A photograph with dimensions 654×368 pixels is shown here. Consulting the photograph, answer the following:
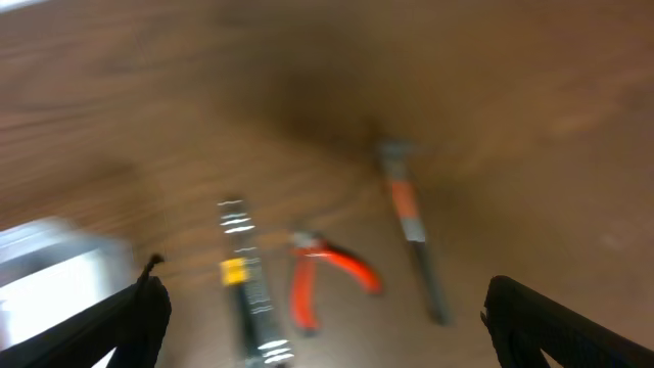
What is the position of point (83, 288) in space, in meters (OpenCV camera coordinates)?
(-0.227, 0.100, 0.309)

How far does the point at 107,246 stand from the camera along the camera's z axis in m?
0.32

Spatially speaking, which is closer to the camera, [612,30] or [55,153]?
[55,153]

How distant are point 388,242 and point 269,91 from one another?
20.2cm

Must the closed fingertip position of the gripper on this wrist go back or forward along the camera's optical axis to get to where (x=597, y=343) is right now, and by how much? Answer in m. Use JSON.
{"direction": "back", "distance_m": 0.036}

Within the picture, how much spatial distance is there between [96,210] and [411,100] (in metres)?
0.34

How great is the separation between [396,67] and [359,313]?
26.2 centimetres

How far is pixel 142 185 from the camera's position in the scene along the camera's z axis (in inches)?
13.02

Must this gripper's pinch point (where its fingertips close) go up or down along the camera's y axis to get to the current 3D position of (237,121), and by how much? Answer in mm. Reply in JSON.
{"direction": "up", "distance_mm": 99}

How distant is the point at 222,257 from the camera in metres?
0.32

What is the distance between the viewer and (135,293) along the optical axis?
8.1 cm

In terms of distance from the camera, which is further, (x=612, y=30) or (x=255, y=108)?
(x=612, y=30)

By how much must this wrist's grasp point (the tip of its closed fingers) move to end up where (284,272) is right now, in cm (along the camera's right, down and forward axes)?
(-3.8, 5.2, 22.6)

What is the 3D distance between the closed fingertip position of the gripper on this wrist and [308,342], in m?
0.24

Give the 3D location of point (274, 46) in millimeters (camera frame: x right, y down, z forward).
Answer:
(-55, -151, 367)

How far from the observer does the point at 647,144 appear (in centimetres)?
36.1

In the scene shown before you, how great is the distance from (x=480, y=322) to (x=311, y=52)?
1.079 feet

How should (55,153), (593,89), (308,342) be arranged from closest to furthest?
(308,342) < (55,153) < (593,89)

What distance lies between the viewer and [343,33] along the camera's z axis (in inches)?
14.75

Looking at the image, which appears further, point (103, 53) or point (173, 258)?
point (103, 53)

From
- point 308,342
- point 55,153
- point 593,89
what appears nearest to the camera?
point 308,342

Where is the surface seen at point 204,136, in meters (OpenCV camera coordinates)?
(-0.124, -0.048, 0.343)

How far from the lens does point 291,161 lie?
1.124 ft

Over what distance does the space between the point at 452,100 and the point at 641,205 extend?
226 mm

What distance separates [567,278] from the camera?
12.96 inches

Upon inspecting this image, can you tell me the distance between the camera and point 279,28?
372 mm

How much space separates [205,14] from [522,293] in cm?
40.5
